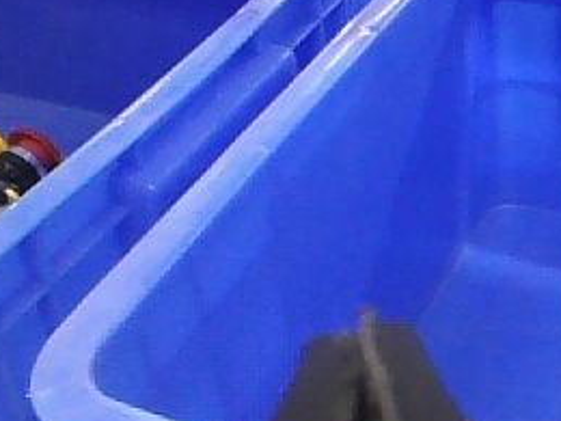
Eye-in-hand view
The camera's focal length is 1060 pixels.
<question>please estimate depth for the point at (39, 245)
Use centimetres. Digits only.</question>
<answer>34.8</answer>
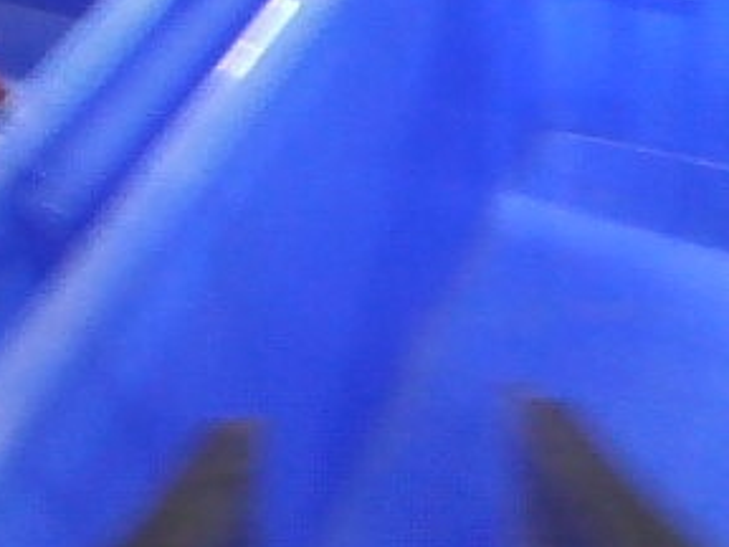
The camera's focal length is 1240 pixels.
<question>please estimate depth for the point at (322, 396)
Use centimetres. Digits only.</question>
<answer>39.3</answer>
